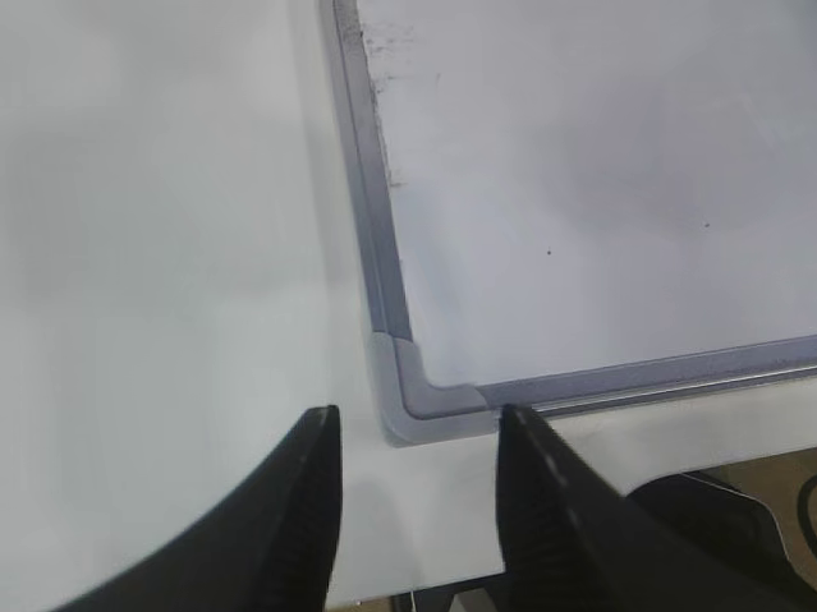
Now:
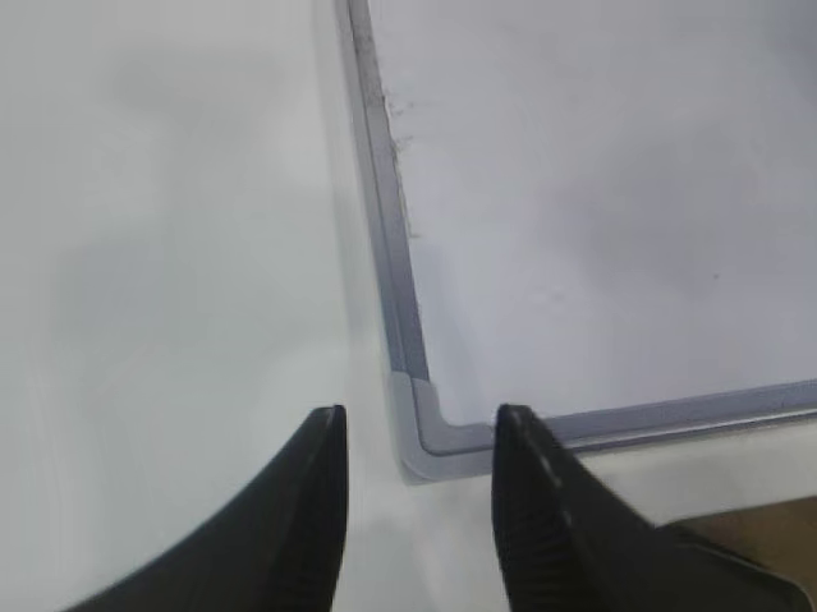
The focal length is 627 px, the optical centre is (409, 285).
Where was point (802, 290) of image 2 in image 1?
[808, 238]
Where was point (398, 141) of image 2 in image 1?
[377, 80]
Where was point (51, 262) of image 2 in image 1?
[5, 217]
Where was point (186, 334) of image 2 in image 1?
[153, 293]
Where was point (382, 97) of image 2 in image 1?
[360, 33]
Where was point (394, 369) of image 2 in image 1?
[375, 330]
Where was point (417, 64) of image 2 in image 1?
out of view
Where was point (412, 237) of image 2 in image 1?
[393, 186]
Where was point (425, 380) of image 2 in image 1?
[408, 339]
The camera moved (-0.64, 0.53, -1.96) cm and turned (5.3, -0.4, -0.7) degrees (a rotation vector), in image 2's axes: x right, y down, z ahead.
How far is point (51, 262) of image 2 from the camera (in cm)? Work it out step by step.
Match in image 1: (5, 217)
Lens distortion: small
Corrected for the turn = (5, 217) rotated by (-5.3, 0.4, 0.7) degrees = (14, 271)
Shift in x = 14 - 51 = -37 px
Pixels from centre = 14 - 409 = -395 px
Depth = (focal length * move right - pixels from centre * move ahead) / shift = (627 * (-0.64) - (-395) * (-1.96)) / (-37) = (-401.28 - 774.2) / (-37) = -1175.48 / (-37) = 31.8 cm
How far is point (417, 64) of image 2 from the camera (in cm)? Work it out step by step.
Match in image 1: out of view, so can't triangulate
Depth ~ 35.7 cm
